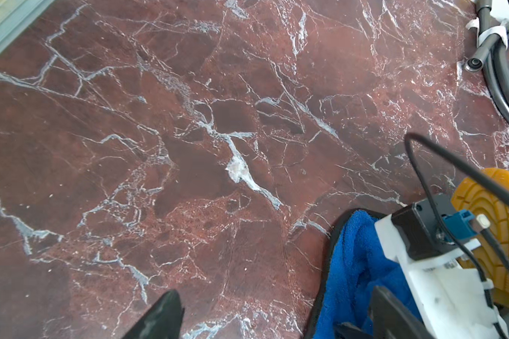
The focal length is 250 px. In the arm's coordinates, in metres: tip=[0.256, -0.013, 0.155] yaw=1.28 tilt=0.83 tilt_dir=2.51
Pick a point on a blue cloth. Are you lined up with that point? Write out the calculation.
Blue cloth: pixel (360, 269)
Going straight down, the gripper lands at: (219, 263)
Gap right in the image ≈ 0.135 m
Gap up in the image ≈ -0.007 m
Image right, in the arm's axes = (cos(yaw), sin(yaw)) = (cos(1.28), sin(1.28)) = (0.287, 0.958)
Image up, in the arm's axes = (-sin(yaw), cos(yaw)) = (-0.958, 0.287)
Move = gap right * image right + gap up * image up = 0.135 * (0.287, 0.958) + (-0.007) * (-0.958, 0.287) = (0.045, 0.127) m
New position = tip + move = (0.256, -0.013) + (0.045, 0.127) = (0.301, 0.114) m
Distance to move = sqrt(0.045^2 + 0.127^2) = 0.135 m
Lined up (within 0.02 m)? 0.135 >= 0.02, so no
